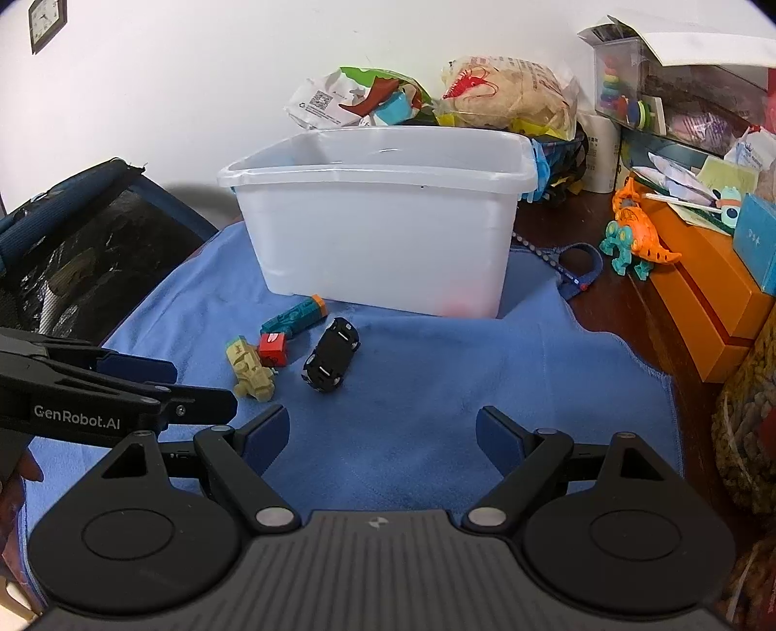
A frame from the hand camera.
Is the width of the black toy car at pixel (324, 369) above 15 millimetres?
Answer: yes
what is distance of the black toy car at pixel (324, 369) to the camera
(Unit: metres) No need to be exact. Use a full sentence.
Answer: In this image, the depth of the black toy car at pixel (324, 369) is roughly 0.27 metres.
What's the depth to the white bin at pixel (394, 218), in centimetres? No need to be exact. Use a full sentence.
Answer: The white bin at pixel (394, 218) sits 27 centimetres from the camera.
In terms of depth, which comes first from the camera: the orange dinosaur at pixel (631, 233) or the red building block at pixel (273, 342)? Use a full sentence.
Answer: Of the orange dinosaur at pixel (631, 233) and the red building block at pixel (273, 342), the shallower in depth is the red building block.
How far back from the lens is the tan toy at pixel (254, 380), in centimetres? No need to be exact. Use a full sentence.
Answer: The tan toy at pixel (254, 380) is at a depth of 26 centimetres.
